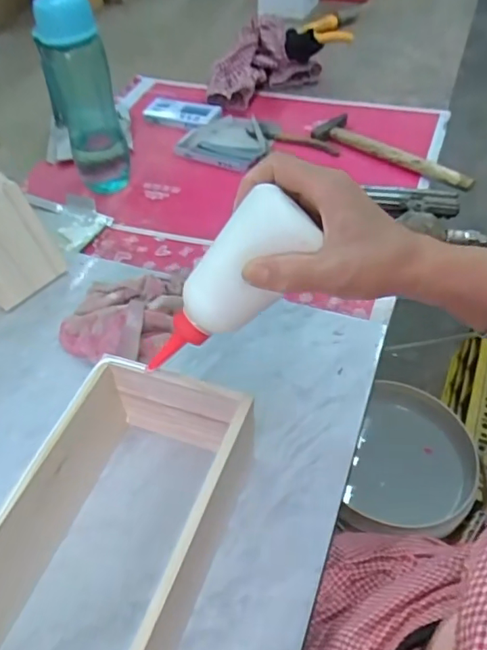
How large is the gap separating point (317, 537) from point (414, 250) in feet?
0.719

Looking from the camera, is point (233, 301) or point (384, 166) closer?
point (233, 301)

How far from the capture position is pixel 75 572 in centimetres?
36.4

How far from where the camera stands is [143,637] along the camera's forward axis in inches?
10.84

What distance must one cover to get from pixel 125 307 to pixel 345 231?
274 millimetres

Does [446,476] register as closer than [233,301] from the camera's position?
No

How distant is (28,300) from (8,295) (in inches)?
0.82

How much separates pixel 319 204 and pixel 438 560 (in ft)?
0.883

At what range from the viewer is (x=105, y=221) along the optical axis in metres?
0.693

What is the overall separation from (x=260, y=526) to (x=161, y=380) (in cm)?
13.5

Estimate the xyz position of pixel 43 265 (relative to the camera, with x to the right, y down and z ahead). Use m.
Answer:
(-0.231, -0.068, 0.586)

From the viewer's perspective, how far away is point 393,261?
1.081 ft

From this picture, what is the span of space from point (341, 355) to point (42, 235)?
363mm

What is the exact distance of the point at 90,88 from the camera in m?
0.679

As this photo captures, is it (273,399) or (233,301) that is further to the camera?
(273,399)

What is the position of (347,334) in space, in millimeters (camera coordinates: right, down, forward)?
(104, 10, 525)

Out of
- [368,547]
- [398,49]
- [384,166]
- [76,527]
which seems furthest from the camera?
[398,49]

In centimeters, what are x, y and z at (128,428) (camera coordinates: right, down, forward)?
(-10.4, 9.4, 45.1)

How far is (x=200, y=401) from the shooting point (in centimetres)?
38.6

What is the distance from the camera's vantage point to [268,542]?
1.231 feet

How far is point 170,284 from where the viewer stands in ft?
1.845

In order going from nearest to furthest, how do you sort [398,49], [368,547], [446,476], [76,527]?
[76,527]
[368,547]
[446,476]
[398,49]

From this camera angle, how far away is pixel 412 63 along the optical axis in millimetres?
1049
